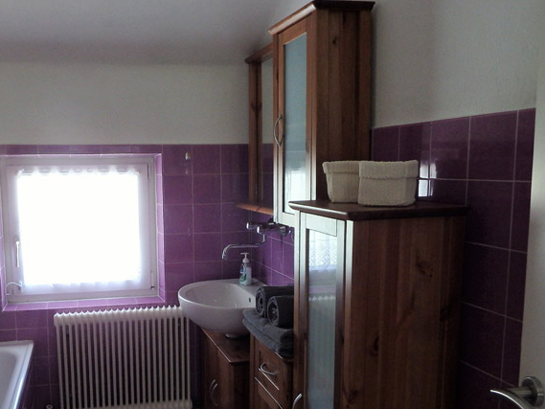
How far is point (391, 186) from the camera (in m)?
1.362
